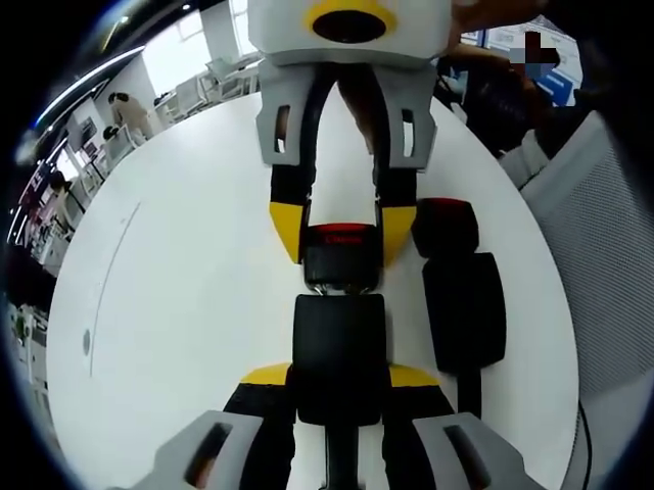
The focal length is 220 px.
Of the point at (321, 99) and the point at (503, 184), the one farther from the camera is the point at (503, 184).
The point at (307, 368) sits ten centimetres from the camera.
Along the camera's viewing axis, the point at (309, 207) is fourteen centimetres out.
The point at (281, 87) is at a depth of nine centimetres.
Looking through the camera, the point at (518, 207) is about nineteen centimetres away.
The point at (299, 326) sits eleven centimetres from the camera.
